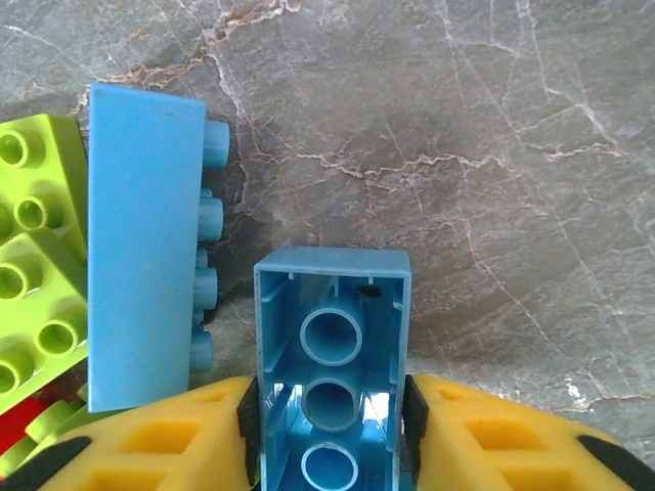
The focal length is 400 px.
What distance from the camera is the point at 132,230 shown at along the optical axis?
0.248 ft

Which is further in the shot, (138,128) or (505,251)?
(505,251)

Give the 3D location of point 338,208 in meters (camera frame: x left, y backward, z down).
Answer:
(-0.002, -0.101, -0.009)

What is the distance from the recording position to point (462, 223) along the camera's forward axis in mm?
97

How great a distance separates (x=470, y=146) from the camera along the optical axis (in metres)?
0.093

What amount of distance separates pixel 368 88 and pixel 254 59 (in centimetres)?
2.9

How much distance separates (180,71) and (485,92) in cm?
7.4

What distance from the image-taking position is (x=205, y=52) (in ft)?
0.323

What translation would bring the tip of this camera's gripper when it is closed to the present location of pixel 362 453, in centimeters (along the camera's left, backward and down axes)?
(-0.7, -0.5, 1.7)

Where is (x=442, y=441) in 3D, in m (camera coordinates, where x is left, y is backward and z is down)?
(-0.018, -0.066, 0.033)

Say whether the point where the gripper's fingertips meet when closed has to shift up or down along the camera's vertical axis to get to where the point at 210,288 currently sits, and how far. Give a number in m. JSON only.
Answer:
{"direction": "up", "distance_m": 0.024}

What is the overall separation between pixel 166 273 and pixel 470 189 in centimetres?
7.1

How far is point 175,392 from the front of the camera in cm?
8.7

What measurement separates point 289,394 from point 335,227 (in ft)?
0.141

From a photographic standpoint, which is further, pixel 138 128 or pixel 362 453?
pixel 362 453

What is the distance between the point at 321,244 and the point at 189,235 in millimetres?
35

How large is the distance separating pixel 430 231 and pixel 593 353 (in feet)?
0.166

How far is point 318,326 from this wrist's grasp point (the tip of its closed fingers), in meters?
0.017

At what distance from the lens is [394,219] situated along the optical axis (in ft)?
0.326

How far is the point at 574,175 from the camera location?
9.1 cm

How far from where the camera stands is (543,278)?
0.096 meters

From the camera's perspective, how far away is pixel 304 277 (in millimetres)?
101

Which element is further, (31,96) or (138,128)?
(31,96)

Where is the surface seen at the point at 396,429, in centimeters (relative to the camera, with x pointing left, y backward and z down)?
(-1.4, -8.6, 4.0)

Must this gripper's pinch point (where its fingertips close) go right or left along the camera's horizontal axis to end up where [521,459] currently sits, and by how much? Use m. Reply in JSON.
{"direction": "right", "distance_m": 0.027}
